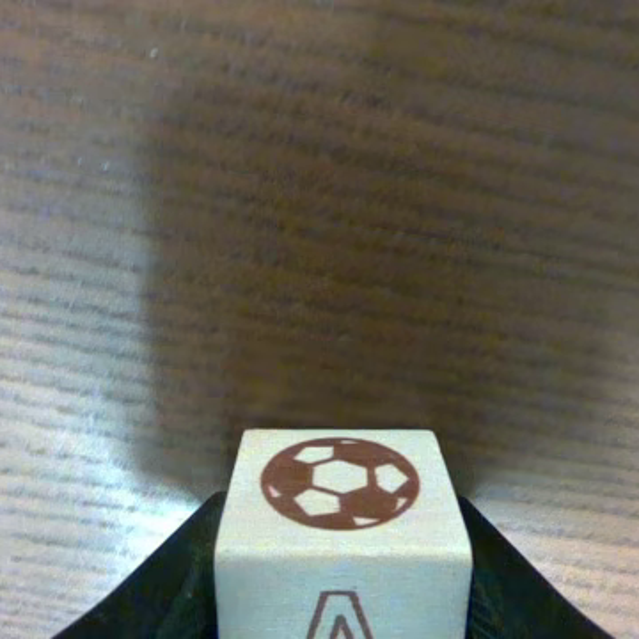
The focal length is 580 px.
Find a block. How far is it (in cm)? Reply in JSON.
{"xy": [343, 549], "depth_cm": 6.9}
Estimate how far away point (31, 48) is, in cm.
7.4
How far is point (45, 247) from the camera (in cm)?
8.3
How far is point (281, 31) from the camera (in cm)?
7.4
